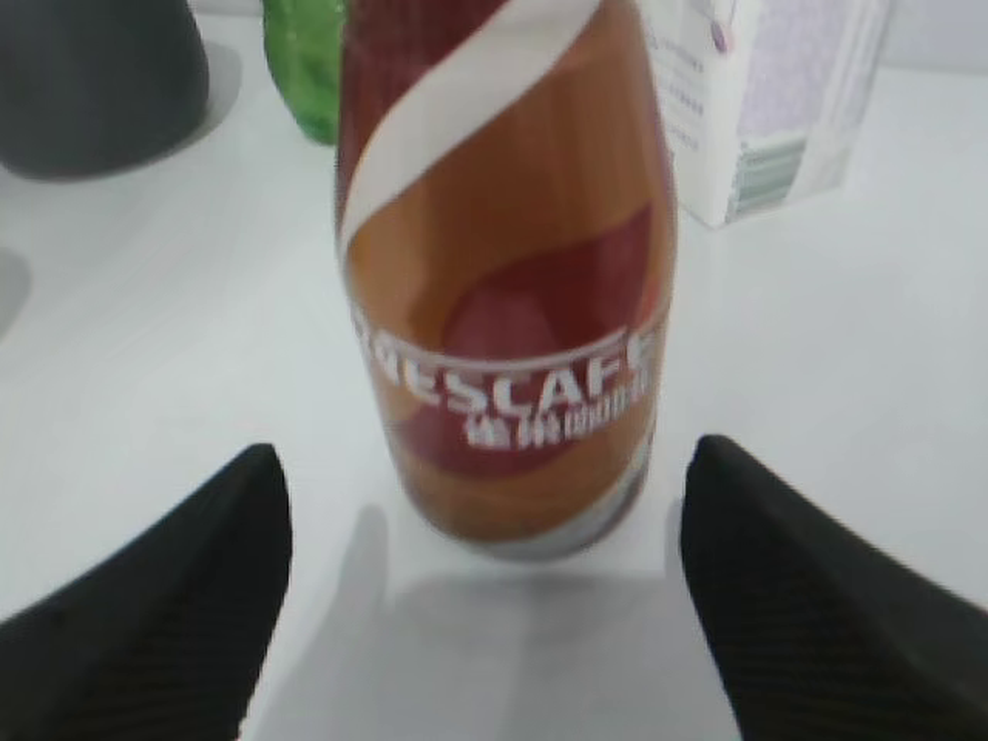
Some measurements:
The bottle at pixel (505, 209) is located 5.0 cm from the end effector's fingertips.
